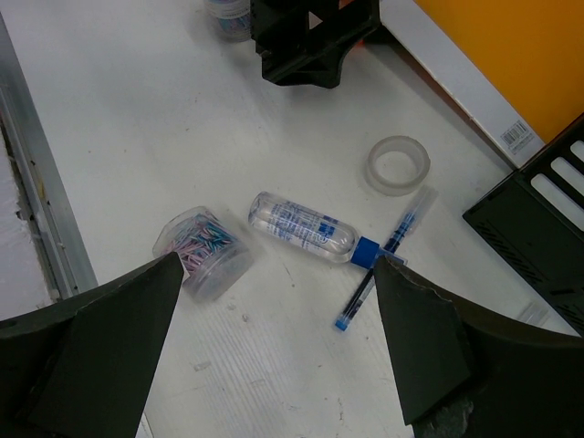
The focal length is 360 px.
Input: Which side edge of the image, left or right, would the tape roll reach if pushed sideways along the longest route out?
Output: left
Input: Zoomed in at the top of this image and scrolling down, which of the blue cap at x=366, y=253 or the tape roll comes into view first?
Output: the tape roll
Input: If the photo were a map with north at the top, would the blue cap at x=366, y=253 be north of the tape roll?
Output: no
